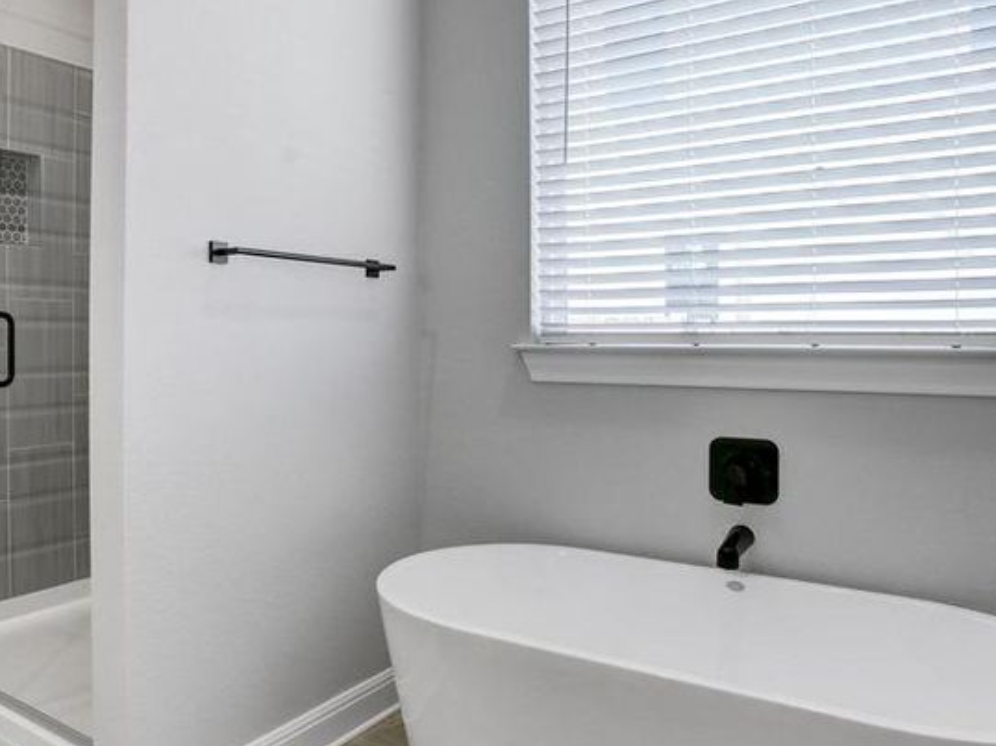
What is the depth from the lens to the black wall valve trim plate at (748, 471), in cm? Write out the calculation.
Edges: (708, 471), (780, 471)
True size across the line of sight ≈ 17.5 cm
Size in the image = 780 − 708 = 72 px
Focal length ≈ 820 px
Distance from the camera = focal length × true size ÷ size in the image = 820 × 17.5 ÷ 72 = 199.3 cm
